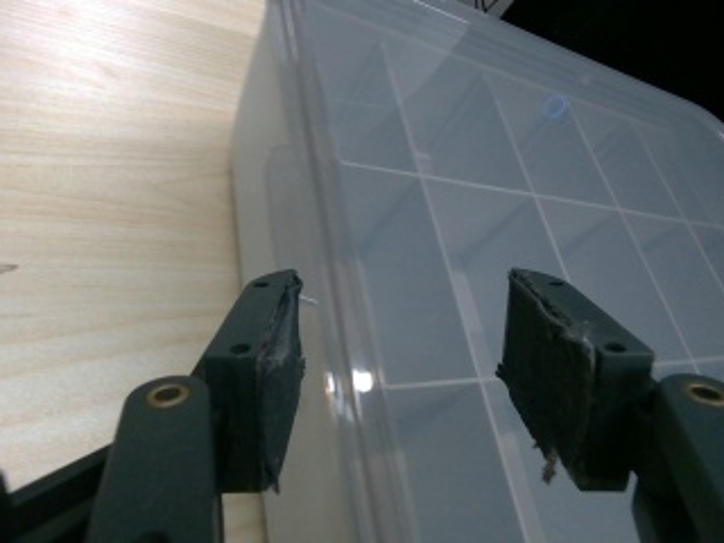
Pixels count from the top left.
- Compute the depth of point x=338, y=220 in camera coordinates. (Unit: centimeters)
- 9.7cm.
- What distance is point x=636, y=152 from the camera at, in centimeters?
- 27.5cm.
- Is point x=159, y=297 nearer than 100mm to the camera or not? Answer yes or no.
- No.
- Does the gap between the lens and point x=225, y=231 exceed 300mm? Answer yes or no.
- No.
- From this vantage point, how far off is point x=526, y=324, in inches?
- 3.6in.
